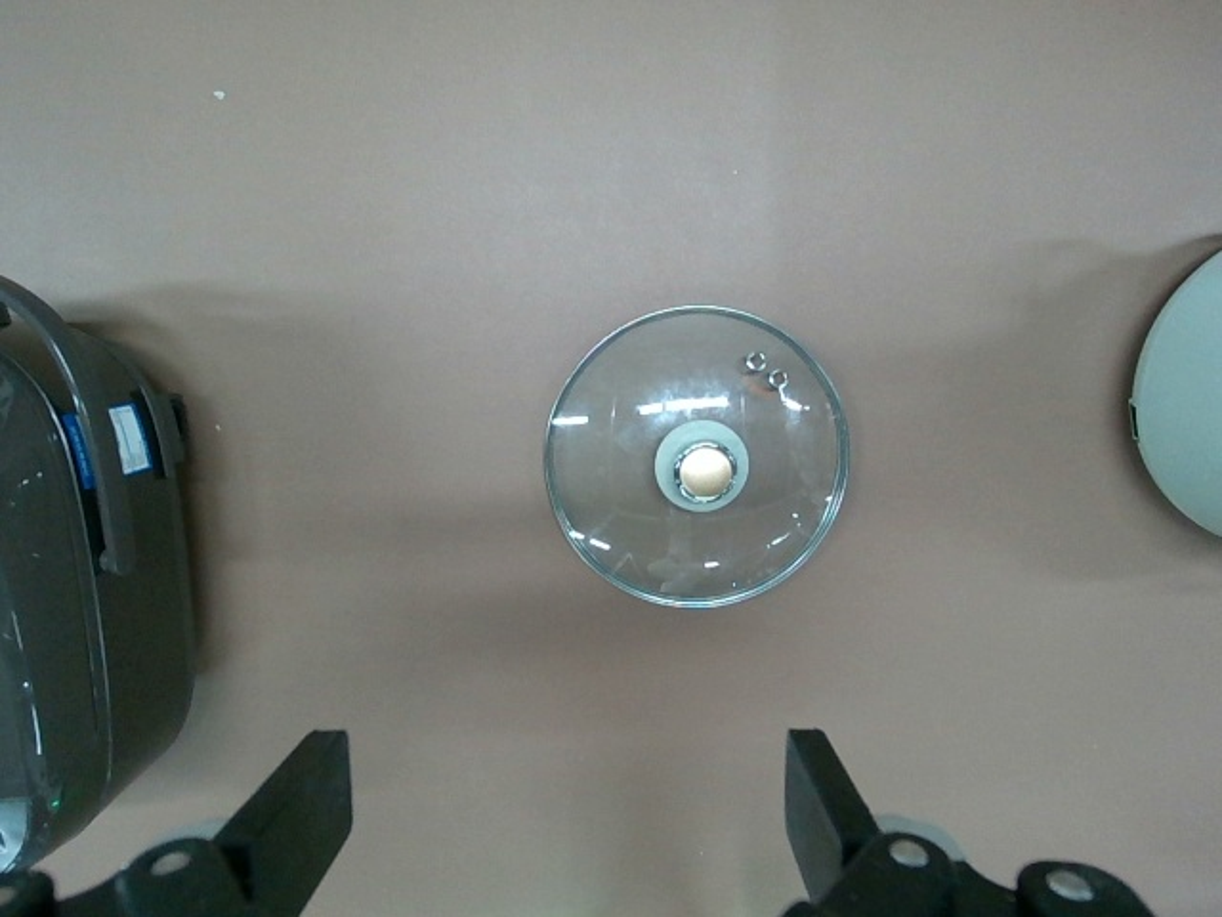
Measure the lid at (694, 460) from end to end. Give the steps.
Real size ≈ 23.9 cm
Endpoints: (613, 583), (780, 332)
Size in the image = √((780 − 613)² + (583 − 332)²) = 301 px
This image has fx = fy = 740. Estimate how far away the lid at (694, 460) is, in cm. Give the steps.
Distance from the camera = focal length × real size / size in the image = 740 × 23.9 / 301 = 58.8 cm
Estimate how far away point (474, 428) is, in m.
0.583
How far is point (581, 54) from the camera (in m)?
0.534
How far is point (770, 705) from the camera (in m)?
0.626
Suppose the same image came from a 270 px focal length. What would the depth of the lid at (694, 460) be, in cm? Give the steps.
Distance from the camera = focal length × real size / size in the image = 270 × 23.9 / 301 = 21.4 cm
